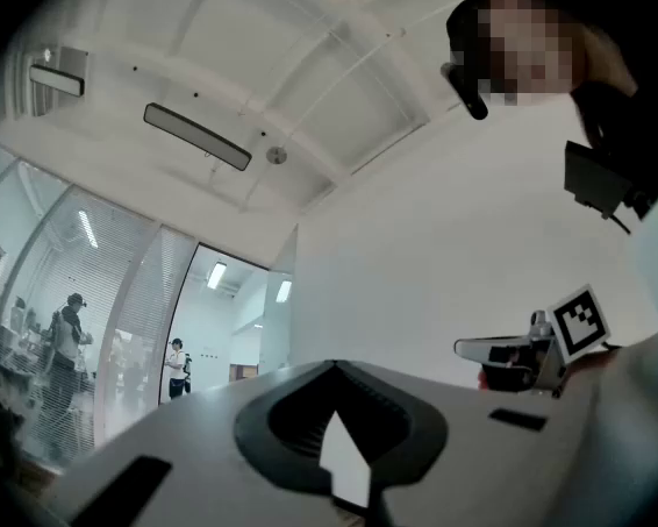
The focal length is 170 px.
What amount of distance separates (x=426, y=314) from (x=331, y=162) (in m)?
2.278

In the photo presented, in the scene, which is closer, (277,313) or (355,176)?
(277,313)

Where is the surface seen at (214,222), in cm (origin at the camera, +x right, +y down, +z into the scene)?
(-134.3, -48.8, 185.6)

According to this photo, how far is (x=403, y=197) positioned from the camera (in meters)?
1.534

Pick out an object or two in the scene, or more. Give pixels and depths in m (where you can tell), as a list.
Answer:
- person [176, 365]
- doorway [228, 325]: 4.487 m

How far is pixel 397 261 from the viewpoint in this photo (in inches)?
52.74

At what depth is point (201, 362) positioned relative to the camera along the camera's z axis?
3539 mm

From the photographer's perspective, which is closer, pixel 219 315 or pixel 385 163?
pixel 385 163

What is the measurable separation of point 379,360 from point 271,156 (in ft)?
6.524

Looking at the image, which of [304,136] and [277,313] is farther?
[304,136]

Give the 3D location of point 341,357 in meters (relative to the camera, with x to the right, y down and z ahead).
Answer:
(0.097, 0.783, 1.337)

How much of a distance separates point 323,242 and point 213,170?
5.535ft

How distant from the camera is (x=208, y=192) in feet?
6.367

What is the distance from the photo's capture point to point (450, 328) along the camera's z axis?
0.857 m

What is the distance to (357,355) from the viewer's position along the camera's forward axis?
1252 millimetres

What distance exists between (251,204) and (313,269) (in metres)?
1.348

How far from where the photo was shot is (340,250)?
6.223 feet

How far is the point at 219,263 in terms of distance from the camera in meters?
3.015
